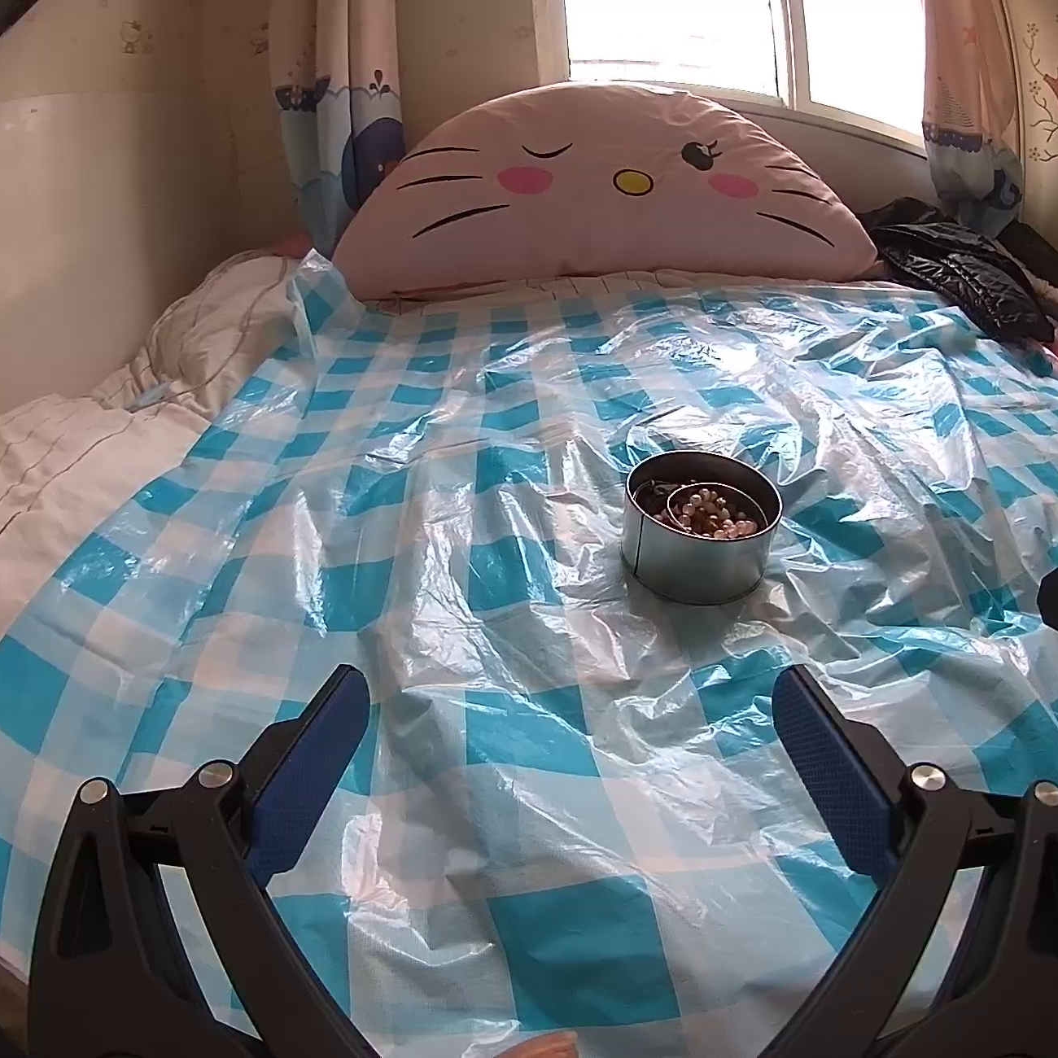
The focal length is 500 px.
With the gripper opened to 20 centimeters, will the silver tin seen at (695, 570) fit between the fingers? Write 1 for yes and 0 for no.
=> 1
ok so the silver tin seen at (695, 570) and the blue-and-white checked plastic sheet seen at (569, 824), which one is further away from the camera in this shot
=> The silver tin.
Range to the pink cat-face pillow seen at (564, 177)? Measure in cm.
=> 74.5 centimeters.
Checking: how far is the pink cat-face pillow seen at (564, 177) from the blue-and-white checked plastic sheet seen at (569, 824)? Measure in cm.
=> 94.6 centimeters.
